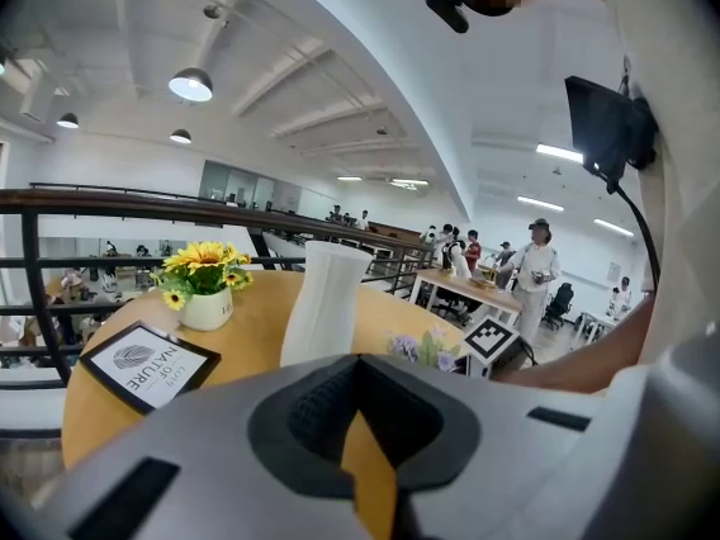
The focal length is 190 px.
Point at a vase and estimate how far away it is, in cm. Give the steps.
Location: (322, 318)
Edge pixels: (296, 301), (355, 315)
Span in the image = sqrt((355 - 296)^2 + (315 - 301)^2) = 61 px
Actual span: about 6.9 cm
Distance = focal length * actual span / span in the image = 190 * 6.9 / 61 = 21.5 cm
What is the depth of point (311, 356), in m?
0.201
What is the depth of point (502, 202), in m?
4.684
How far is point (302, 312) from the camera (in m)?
0.204
